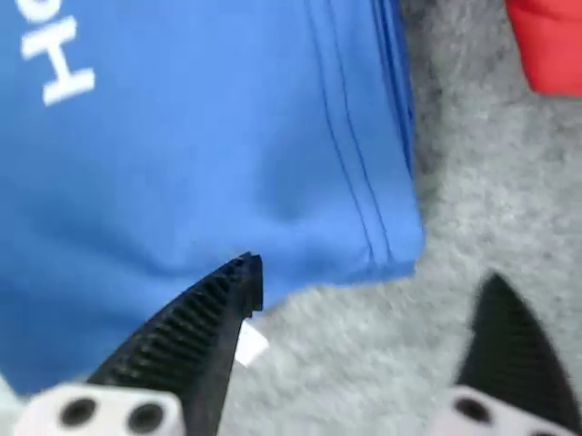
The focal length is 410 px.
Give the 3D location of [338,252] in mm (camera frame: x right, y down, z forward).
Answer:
(20, 16, 156)

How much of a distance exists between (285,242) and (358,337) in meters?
0.054

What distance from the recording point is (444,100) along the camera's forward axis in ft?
0.441

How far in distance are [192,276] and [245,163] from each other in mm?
49

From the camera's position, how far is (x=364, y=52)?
127 millimetres

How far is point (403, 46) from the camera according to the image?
127mm

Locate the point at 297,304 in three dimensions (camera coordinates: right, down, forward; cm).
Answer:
(0.5, 3.9, 17.1)

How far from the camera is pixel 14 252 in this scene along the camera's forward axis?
6.54 inches

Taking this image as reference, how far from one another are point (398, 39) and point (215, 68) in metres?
0.059

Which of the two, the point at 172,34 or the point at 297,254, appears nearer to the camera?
the point at 172,34

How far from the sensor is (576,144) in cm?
13.5

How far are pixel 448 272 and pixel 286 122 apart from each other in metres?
0.084

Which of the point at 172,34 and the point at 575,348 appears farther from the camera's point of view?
the point at 575,348

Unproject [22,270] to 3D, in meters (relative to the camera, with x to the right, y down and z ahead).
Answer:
(-0.106, 0.024, 0.167)

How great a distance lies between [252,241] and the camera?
0.158 m

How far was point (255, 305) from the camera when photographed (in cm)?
12.9

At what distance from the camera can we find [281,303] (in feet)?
0.566

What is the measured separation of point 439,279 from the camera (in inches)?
6.28

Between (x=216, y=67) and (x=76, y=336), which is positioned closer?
(x=216, y=67)

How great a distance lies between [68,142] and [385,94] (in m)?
0.112

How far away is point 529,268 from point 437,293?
34 millimetres
